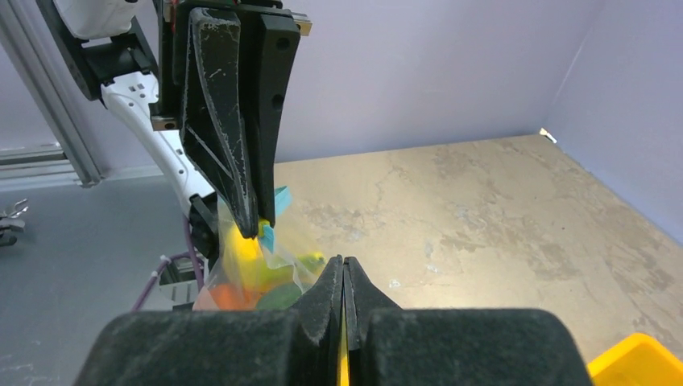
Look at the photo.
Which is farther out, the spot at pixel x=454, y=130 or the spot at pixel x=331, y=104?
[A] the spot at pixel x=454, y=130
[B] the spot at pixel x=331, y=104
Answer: [A]
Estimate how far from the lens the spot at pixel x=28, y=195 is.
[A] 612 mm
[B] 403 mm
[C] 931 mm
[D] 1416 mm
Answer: [A]
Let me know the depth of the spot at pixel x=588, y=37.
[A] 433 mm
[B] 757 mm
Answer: [B]
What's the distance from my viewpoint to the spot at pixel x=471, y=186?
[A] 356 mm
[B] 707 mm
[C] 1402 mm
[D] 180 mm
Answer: [B]
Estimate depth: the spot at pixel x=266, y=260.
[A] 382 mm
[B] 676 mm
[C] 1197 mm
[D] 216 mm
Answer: [D]
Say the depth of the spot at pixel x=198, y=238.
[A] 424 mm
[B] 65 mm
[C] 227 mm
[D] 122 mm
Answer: [A]
